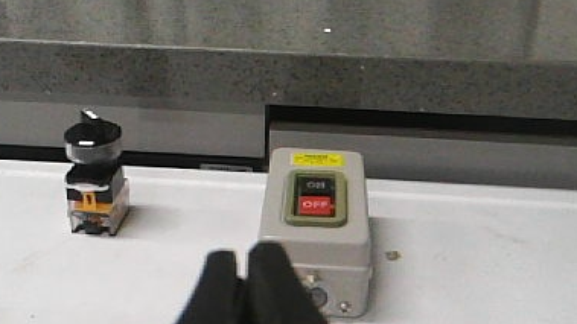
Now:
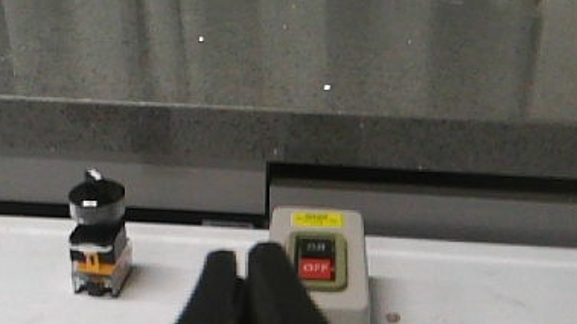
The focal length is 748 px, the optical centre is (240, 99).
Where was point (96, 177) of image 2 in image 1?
[92, 116]
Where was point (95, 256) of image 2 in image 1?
[91, 195]
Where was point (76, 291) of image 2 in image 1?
[73, 230]
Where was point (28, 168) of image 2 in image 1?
[23, 111]
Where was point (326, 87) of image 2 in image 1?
[326, 30]
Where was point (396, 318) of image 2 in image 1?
[396, 256]
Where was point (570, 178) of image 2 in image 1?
[573, 120]
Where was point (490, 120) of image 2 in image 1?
[494, 60]
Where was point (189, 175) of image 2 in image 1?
[187, 118]
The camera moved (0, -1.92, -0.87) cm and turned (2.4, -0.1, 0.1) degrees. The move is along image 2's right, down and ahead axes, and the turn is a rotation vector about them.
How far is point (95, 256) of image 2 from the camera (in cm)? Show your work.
In image 1: (91, 195)
Lens distortion: small
With the camera's turn undone = (91, 195) rotated by (-2.4, 0.1, -0.1) degrees = (92, 227)
Parallax in y = 227 - 256 = -29 px
Pixels from centre = 227 - 99 = 128 px
Depth = (focal length · move down - pixels from centre · move ahead) / parallax = (748 · (-1.92) - 128 · (-0.87)) / (-29) = (-1436.16 - (-111.36)) / (-29) = -1324.8 / (-29) = 45.7 cm
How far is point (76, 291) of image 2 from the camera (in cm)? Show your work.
In image 1: (73, 230)
Lens distortion: small
With the camera's turn undone = (73, 230) rotated by (-2.4, 0.1, -0.1) degrees = (73, 263)
Parallax in y = 263 - 291 = -28 px
Pixels from centre = 263 - 99 = 164 px
Depth = (focal length · move down - pixels from centre · move ahead) / parallax = (748 · (-1.92) - 164 · (-0.87)) / (-28) = (-1436.16 - (-142.68)) / (-28) = -1293.48 / (-28) = 46.2 cm
